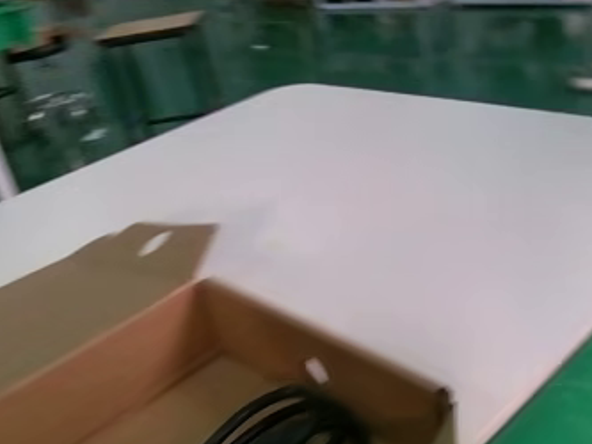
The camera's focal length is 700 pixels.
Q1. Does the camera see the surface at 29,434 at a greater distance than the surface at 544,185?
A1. no

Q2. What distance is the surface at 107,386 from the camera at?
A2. 34.9 centimeters

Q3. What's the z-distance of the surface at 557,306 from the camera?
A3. 37.9 centimeters

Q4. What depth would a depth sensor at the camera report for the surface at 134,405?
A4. 36.2 centimeters

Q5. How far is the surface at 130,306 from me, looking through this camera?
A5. 37.4 centimeters

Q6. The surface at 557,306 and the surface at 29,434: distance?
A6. 28.0 centimeters

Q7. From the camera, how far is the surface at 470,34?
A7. 400.5 centimeters

